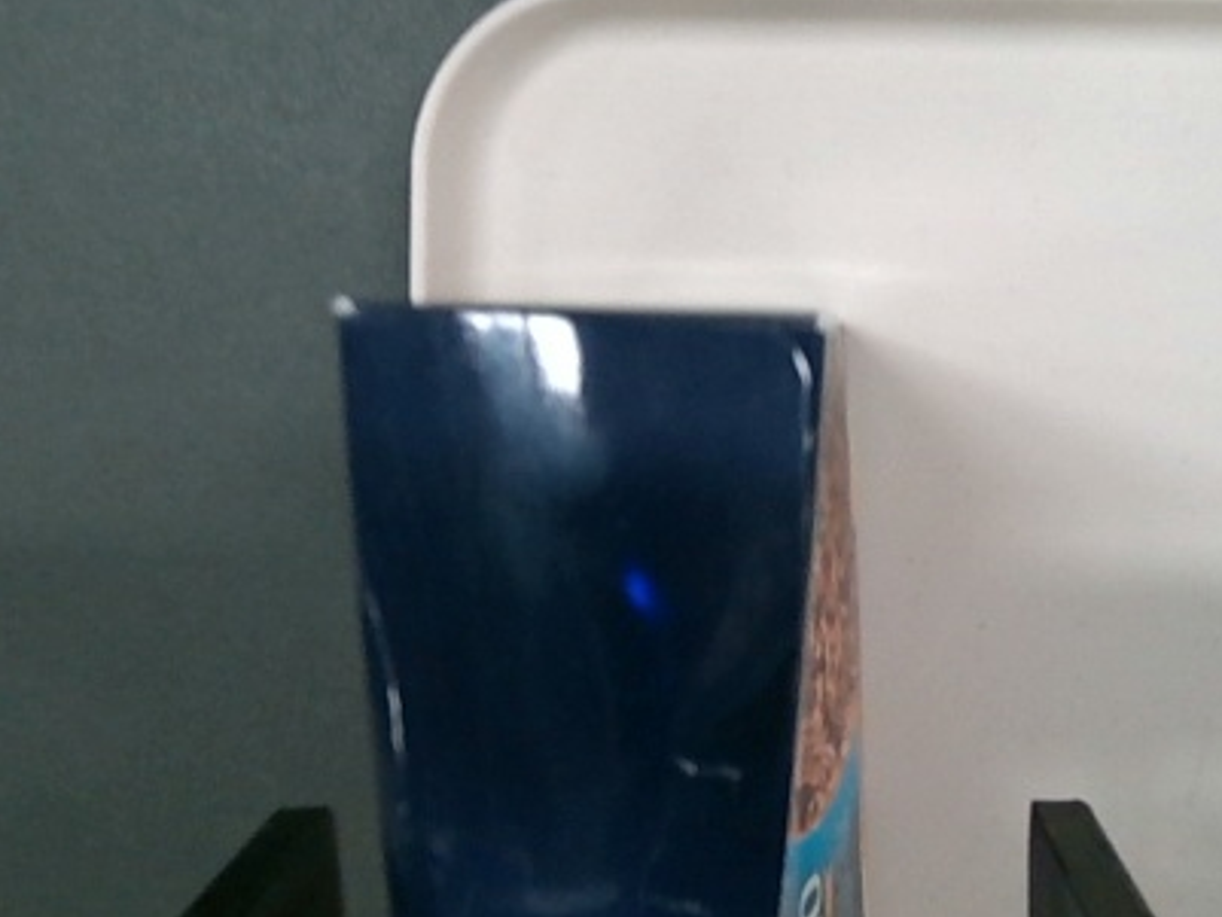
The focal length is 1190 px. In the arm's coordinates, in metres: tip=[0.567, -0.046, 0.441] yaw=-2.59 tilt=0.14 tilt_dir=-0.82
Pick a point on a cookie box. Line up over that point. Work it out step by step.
Cookie box: at (592, 686)
Where the gripper would land: (673, 805)
Error right in the picture ≈ -0.006 m
Error up in the picture ≈ 0.023 m
Picture right, in the arm's axes = (cos(yaw), sin(yaw)) = (cos(-2.59), sin(-2.59)) = (-0.852, -0.524)
Picture up, in the arm's axes = (-sin(yaw), cos(yaw)) = (0.524, -0.852)
Move = error right × picture right + error up × picture up = -0.006 × (-0.852, -0.524) + 0.023 × (0.524, -0.852) = (0.017, -0.016) m
New position = tip + move = (0.567, -0.046) + (0.017, -0.016) = (0.584, -0.062) m
Distance to move = √(0.017² + (-0.016)²) = 0.023 m
Lined up before the move (within 0.02 m)? 0.023 ≥ 0.02, so no
